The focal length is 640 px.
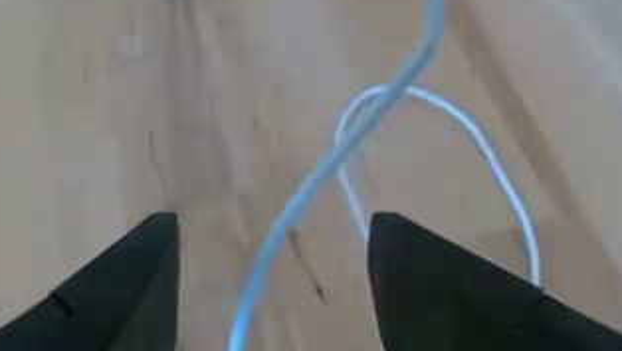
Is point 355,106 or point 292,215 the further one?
point 355,106

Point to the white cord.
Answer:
[286, 227]

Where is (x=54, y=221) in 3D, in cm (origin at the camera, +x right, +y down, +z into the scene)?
(-8.1, 1.5, 19.6)

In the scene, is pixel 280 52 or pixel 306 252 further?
pixel 280 52

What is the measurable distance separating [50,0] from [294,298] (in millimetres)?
170

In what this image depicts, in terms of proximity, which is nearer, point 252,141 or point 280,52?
point 252,141

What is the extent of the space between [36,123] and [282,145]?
8.8 cm

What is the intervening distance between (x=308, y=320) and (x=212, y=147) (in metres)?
0.07

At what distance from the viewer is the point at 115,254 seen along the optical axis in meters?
0.08

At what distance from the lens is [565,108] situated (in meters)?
0.23

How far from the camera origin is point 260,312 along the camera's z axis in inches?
7.15

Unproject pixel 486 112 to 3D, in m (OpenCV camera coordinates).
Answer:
(0.058, -0.022, 0.226)

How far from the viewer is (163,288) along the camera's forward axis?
0.275 feet

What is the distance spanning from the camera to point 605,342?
7.0cm

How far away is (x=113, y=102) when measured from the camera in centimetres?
22.7

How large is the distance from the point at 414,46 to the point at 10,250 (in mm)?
158

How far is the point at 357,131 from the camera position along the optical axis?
0.22 m

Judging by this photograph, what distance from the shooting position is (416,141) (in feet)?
0.71
